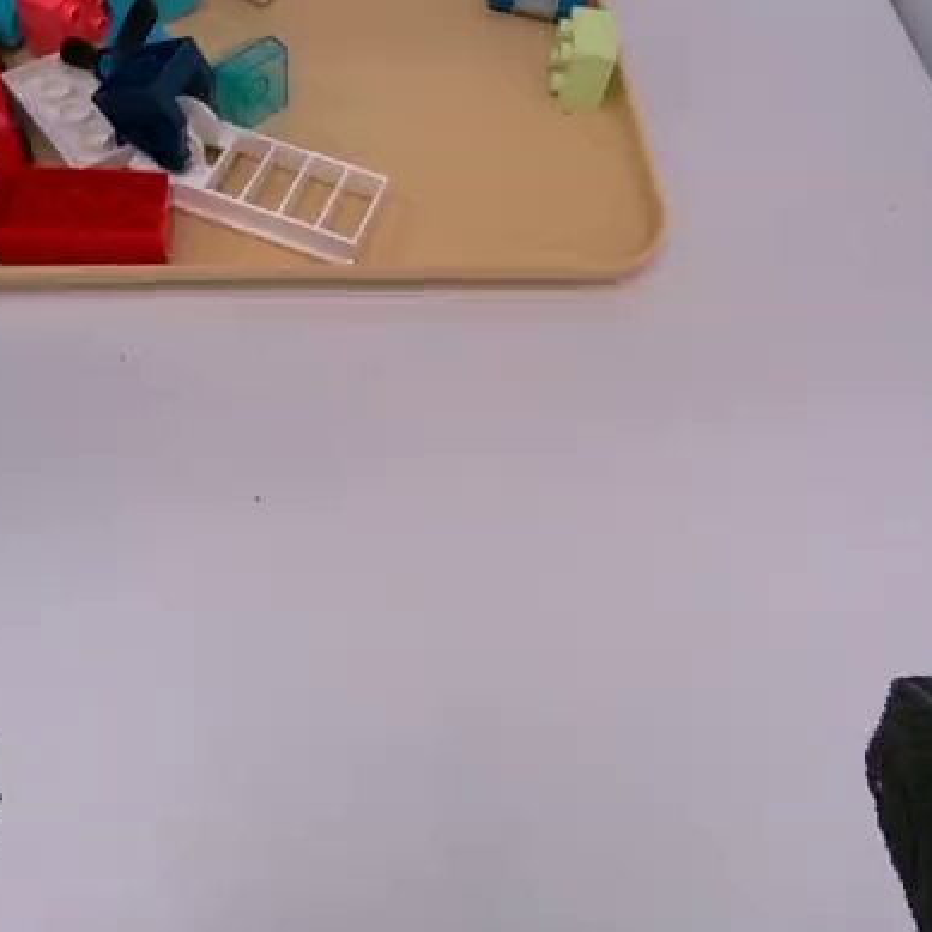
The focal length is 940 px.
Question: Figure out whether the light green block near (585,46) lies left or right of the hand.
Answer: Right

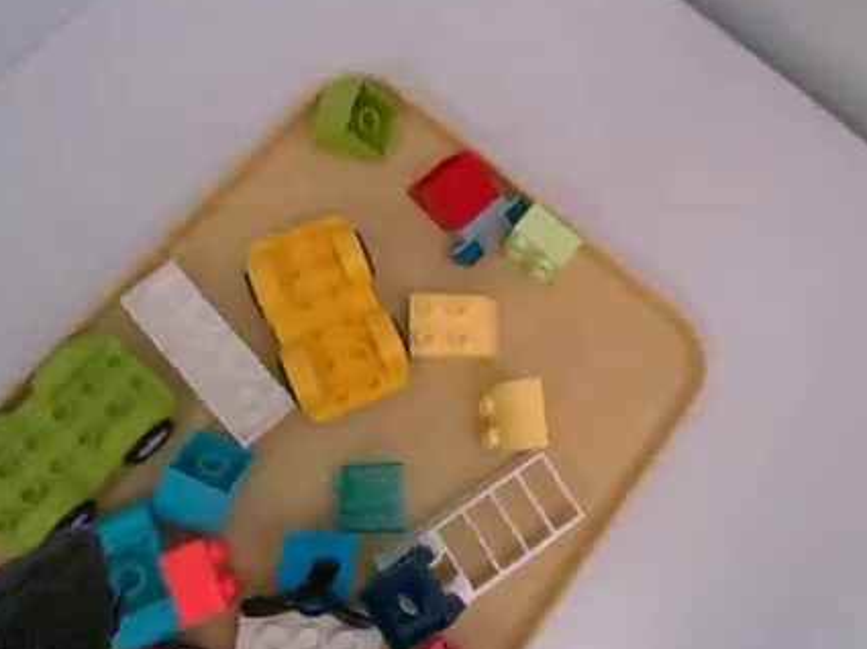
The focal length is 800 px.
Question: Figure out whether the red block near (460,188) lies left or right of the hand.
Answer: Left

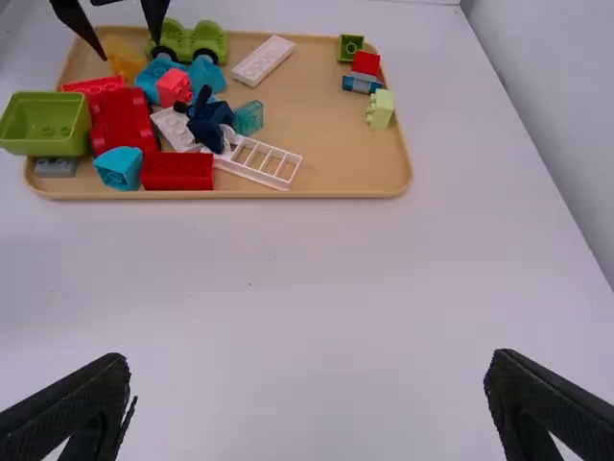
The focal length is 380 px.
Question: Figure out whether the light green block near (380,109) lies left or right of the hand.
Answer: Right

